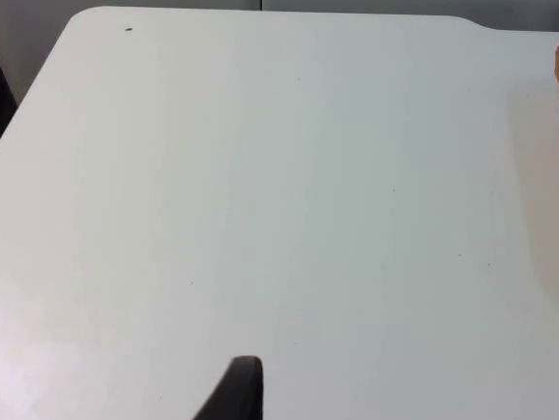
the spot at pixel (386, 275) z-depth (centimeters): 48.0
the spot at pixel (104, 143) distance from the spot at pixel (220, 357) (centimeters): 27.1
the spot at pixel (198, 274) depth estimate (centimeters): 48.3
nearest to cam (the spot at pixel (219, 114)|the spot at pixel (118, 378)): spot at pixel (118, 378)
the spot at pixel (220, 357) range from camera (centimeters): 43.1
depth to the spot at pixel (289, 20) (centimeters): 75.3
